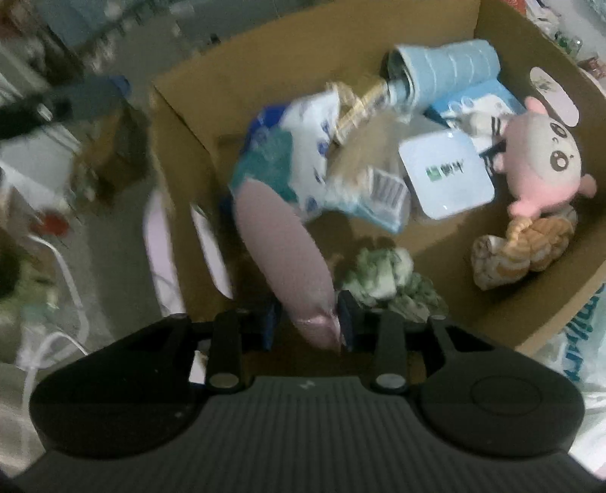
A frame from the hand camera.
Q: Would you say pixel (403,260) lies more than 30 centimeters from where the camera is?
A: no
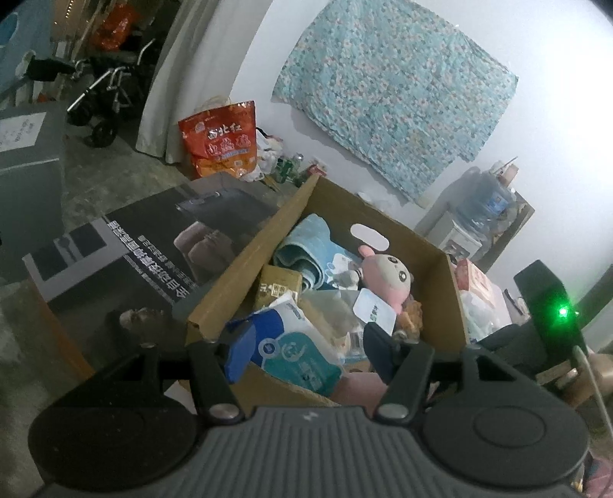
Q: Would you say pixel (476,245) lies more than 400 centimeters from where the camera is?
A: no
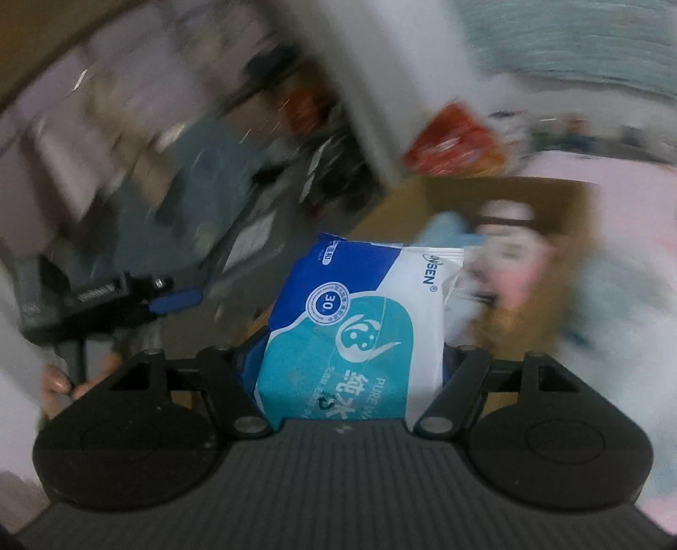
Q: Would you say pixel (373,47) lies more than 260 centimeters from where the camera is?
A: no
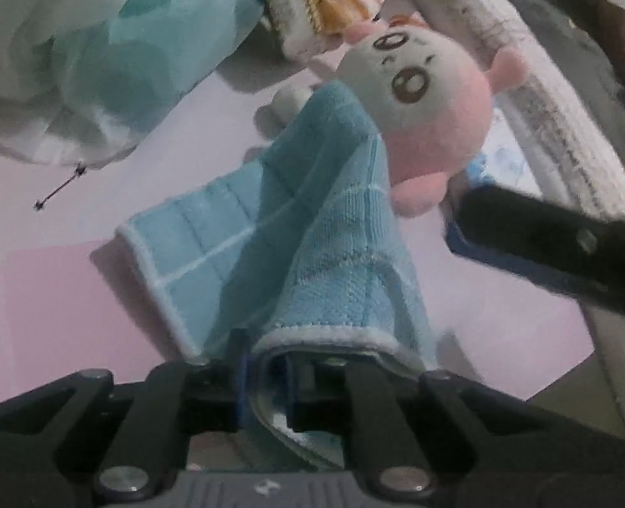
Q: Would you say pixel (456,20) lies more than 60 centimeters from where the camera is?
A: no
